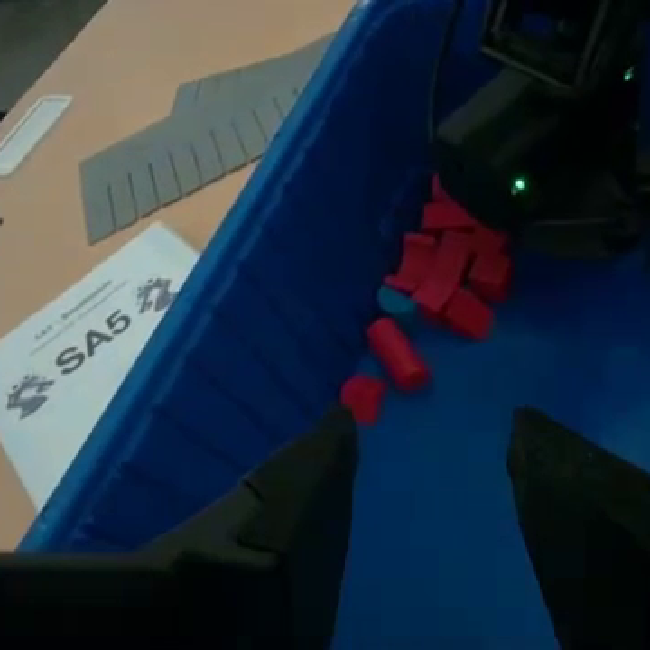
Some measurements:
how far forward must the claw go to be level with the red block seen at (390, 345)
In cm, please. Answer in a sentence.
Along the gripper's pointing direction, the red block seen at (390, 345) lies ahead of the fingertips by 35.7 cm.
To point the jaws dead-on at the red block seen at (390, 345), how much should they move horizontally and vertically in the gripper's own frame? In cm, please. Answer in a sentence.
In the gripper's own frame, pointing the fingers straight at the red block seen at (390, 345) calls for a shift of 0.7 cm to the left and 12.3 cm down.
